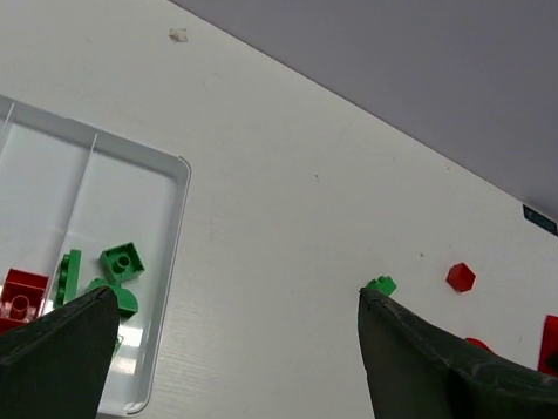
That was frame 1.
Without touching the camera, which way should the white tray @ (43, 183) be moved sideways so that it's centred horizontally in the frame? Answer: Right
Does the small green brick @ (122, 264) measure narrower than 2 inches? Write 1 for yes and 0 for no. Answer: 1
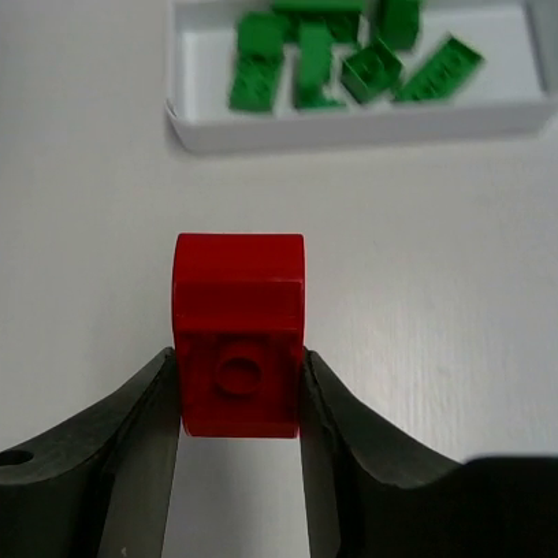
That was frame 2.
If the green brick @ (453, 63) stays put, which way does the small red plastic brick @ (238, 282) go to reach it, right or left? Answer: Right
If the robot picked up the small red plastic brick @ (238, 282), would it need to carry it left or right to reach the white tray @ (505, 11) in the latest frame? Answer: Right
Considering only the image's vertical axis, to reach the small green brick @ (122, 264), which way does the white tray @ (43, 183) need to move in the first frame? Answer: Down
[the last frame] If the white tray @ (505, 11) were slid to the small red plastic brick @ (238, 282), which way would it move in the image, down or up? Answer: Down
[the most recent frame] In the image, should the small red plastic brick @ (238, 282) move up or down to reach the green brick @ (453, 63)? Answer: Up
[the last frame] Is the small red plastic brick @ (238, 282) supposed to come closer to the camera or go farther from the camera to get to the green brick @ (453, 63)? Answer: Farther
